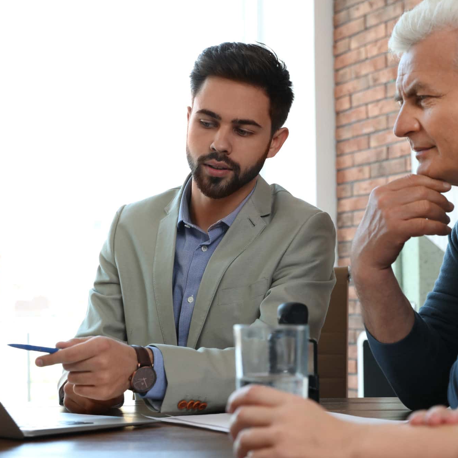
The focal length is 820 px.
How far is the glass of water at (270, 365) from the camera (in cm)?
92.1
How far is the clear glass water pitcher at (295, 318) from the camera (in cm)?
113.0
